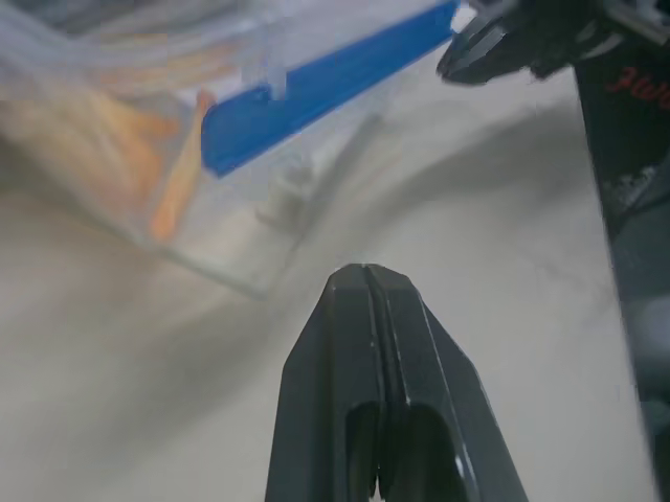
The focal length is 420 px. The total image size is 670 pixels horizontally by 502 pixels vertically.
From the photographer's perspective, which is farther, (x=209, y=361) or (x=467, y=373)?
(x=209, y=361)

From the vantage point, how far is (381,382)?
0.060 meters

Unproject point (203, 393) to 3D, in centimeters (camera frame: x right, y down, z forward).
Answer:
(-4.4, 4.8, 13.9)

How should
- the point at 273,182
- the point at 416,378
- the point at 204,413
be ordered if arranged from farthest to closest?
1. the point at 273,182
2. the point at 204,413
3. the point at 416,378

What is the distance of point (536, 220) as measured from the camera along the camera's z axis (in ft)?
0.703

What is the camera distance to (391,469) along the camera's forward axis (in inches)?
2.48

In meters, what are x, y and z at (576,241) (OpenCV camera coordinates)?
(0.123, -0.006, 0.209)

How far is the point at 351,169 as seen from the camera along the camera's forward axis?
218 millimetres

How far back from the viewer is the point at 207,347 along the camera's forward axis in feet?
0.492

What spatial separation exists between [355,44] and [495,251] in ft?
0.389

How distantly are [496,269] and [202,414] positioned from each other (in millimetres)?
138

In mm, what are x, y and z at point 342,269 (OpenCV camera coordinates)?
(2, 4, 86)

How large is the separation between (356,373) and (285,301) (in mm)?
109

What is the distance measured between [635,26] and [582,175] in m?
0.081

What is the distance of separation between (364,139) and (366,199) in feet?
0.157

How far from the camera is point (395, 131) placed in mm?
245

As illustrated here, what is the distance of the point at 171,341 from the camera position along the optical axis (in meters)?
0.150

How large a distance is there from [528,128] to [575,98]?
68 mm

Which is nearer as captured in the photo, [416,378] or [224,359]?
[416,378]

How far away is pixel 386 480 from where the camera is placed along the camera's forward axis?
0.211 feet

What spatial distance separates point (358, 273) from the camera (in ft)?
0.276

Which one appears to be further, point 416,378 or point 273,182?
point 273,182

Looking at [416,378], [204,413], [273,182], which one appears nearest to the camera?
[416,378]
